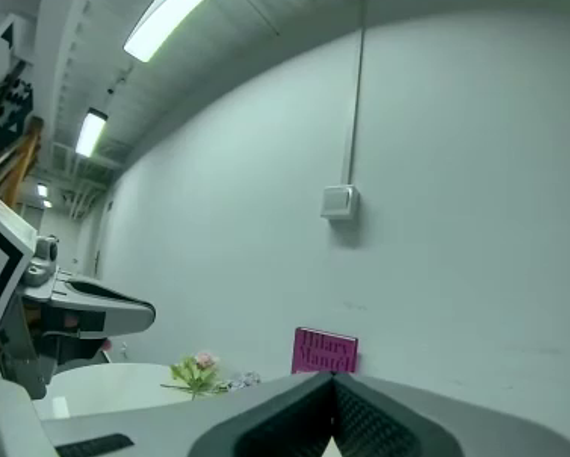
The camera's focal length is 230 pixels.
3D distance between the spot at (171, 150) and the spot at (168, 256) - 90 cm
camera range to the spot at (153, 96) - 197 cm
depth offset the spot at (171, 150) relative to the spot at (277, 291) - 103 cm
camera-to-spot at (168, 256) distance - 125 cm
